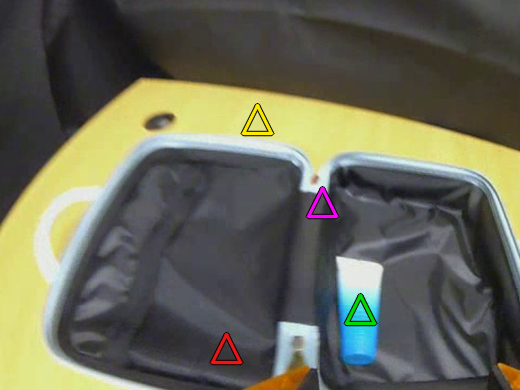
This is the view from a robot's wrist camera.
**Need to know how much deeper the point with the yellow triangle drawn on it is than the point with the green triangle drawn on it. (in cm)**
~25.7 centimeters

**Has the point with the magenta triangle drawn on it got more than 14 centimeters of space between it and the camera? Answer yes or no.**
yes

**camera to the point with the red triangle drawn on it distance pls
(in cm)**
~24.1 centimeters

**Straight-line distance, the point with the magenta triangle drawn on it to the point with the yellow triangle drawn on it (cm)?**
~26.6 centimeters

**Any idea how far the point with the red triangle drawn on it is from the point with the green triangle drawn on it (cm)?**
~13.1 centimeters

